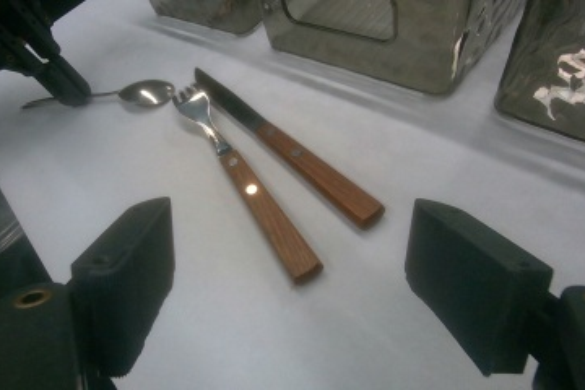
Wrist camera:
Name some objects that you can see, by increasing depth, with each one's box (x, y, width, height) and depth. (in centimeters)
fork with wooden handle: [172, 84, 151, 200], 17.4 cm
knife with wooden handle: [195, 68, 190, 161], 17.9 cm
clear gray plastic bin: [262, 0, 261, 94], 18.9 cm
metal spoon: [21, 80, 155, 29], 30.1 cm

